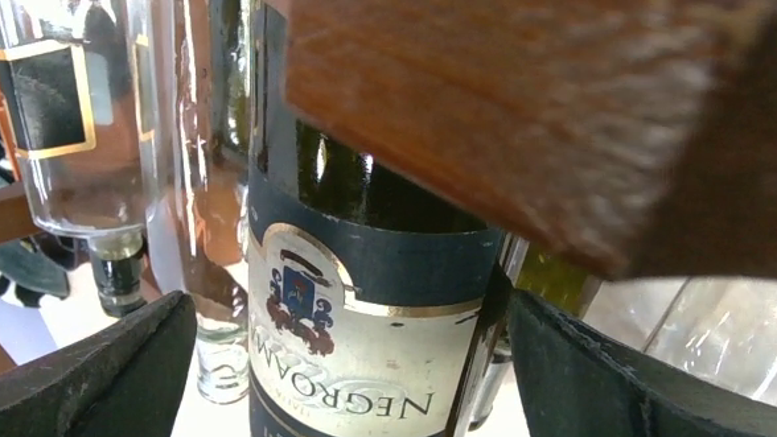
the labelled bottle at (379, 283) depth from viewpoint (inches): 5
